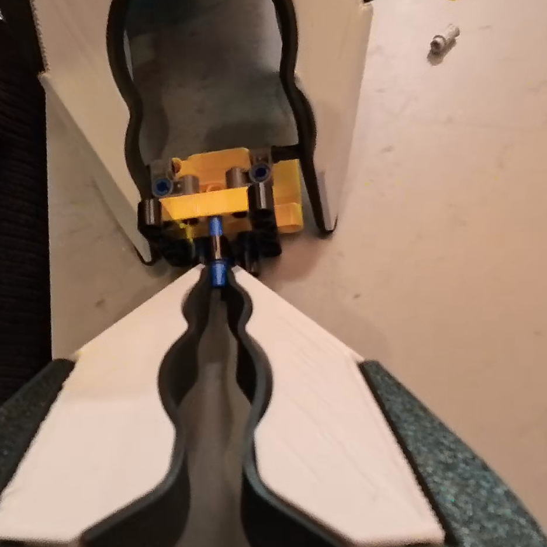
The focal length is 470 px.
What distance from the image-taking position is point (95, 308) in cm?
16.6

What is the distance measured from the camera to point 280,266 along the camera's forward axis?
6.56 inches

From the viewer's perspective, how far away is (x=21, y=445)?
0.230 ft

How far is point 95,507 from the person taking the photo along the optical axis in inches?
2.43

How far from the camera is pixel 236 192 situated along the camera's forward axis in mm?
148

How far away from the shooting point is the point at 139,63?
19.8cm

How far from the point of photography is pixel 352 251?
0.17 meters

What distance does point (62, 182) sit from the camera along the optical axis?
18.3cm
